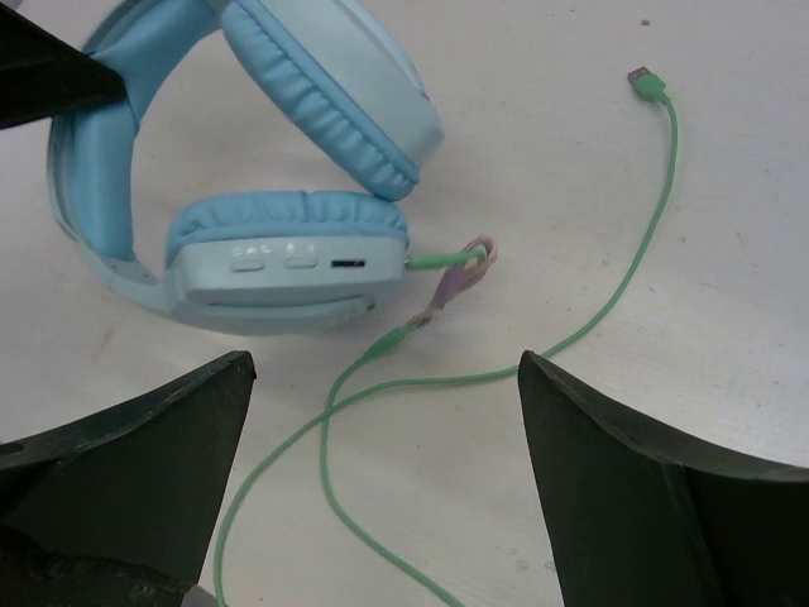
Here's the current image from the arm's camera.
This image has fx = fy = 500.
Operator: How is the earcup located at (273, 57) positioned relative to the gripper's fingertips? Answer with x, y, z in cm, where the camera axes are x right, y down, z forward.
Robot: (-4.2, -11.0, 3.2)
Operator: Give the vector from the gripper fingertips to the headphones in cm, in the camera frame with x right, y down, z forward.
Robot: (-4.9, -3.5, 4.0)
